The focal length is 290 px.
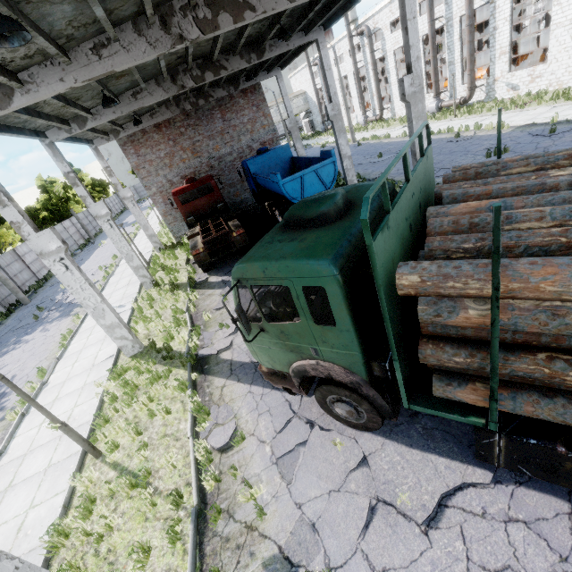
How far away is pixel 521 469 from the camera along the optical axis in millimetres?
3430

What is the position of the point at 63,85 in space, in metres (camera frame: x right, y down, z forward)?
(-5.54, -4.98, 7.11)

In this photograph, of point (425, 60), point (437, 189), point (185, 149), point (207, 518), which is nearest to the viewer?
point (437, 189)

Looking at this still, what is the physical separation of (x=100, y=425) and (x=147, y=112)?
1856 centimetres

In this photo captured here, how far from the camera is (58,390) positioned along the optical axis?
403 inches

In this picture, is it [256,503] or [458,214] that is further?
[256,503]

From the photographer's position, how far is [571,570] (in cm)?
320

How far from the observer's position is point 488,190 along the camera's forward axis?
331 centimetres

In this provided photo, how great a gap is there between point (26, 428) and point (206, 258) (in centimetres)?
875

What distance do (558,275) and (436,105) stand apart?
3495 centimetres

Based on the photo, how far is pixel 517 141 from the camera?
582 inches

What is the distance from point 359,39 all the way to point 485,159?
33253 mm

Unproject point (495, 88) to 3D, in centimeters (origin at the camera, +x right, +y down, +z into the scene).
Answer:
(1795, -1688, 2450)

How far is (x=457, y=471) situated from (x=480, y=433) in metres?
1.32

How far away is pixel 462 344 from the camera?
2.89 meters

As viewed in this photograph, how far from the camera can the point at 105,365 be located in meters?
10.5

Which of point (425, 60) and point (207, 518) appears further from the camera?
point (425, 60)

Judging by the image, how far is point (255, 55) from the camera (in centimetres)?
1300

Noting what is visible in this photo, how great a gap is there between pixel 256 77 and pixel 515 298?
2228cm

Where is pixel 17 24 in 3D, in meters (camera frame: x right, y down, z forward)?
(-3.90, -3.79, 4.15)

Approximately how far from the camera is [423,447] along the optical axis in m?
4.69

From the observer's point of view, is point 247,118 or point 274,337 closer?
point 274,337

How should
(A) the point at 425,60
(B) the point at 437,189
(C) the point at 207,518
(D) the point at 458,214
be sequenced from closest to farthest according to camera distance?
(D) the point at 458,214
(B) the point at 437,189
(C) the point at 207,518
(A) the point at 425,60
